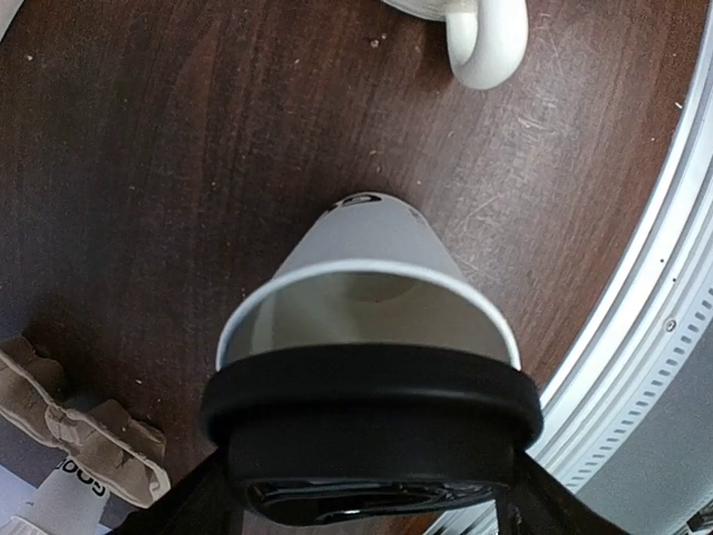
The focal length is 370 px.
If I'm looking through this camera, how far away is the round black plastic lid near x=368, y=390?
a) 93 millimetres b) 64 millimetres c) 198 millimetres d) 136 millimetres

b

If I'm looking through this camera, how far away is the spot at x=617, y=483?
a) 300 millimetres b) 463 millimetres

a

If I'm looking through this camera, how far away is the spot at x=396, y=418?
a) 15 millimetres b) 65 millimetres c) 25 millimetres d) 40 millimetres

b

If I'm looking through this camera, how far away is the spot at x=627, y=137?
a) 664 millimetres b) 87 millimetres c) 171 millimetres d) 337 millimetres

c

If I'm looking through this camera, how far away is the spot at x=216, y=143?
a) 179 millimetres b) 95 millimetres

a

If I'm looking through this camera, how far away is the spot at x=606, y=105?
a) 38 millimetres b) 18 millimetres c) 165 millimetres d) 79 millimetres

c

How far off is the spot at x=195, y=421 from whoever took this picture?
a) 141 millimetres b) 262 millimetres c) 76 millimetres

b

